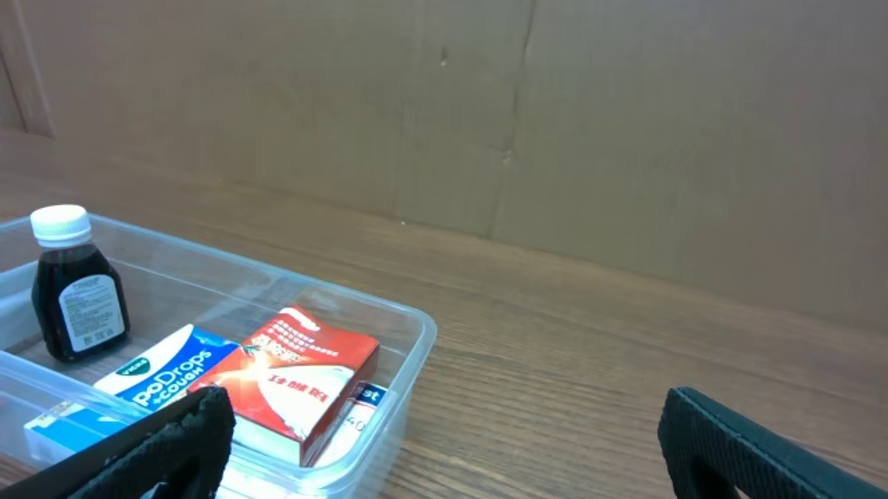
| the dark bottle length estimate | 111 mm |
